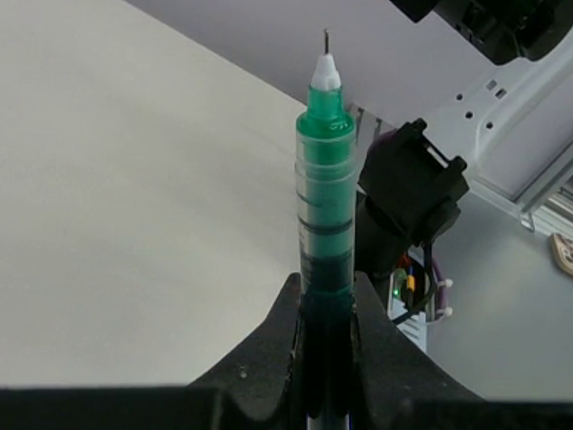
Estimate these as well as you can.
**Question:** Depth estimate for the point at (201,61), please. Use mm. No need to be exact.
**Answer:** 699 mm

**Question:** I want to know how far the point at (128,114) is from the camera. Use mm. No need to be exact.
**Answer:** 567 mm

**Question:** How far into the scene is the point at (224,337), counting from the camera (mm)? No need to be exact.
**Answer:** 434 mm

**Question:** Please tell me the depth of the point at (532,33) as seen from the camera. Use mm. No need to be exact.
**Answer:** 260 mm

